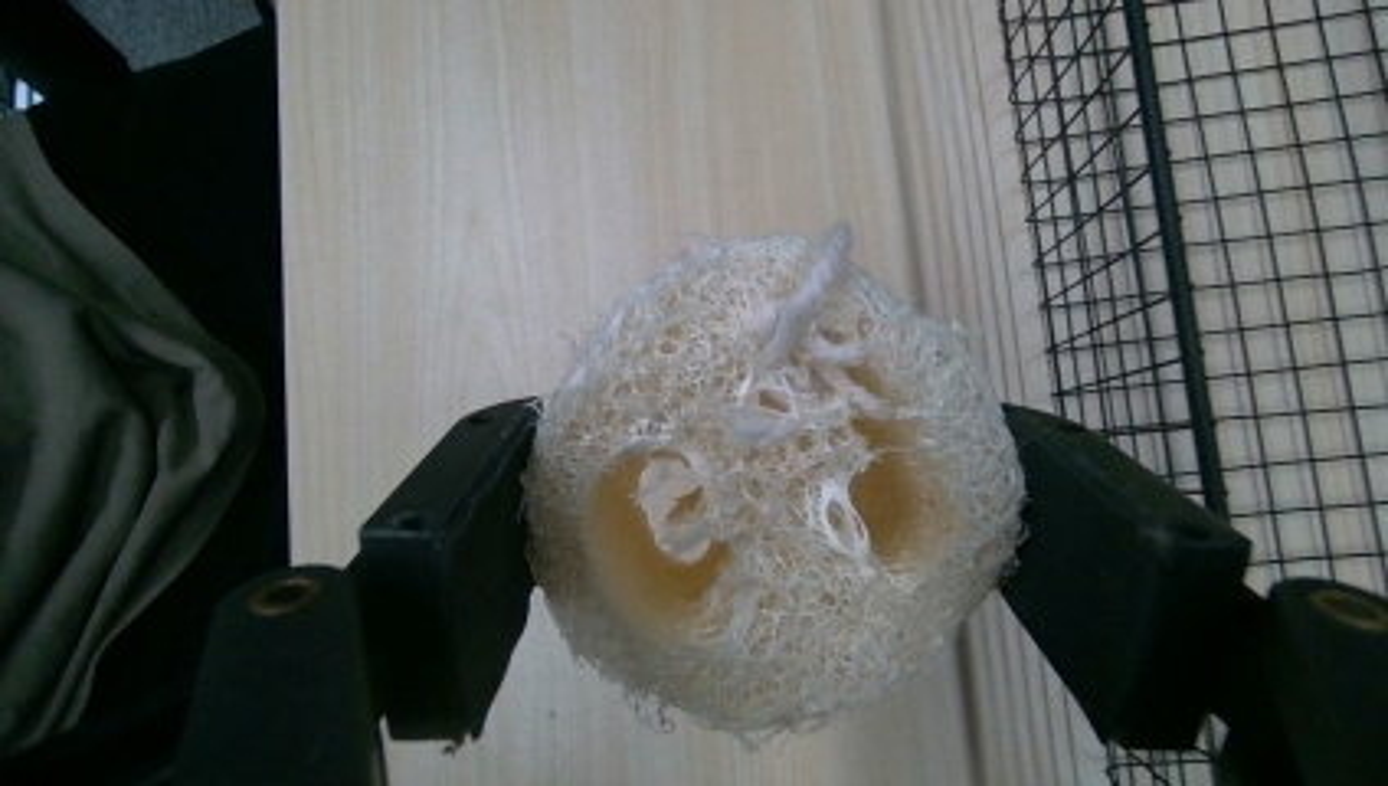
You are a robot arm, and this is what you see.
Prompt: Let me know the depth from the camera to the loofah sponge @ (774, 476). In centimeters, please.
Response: The camera is 7.2 cm from the loofah sponge @ (774, 476).

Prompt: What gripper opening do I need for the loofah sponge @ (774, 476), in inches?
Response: Approximately 1.9 in.

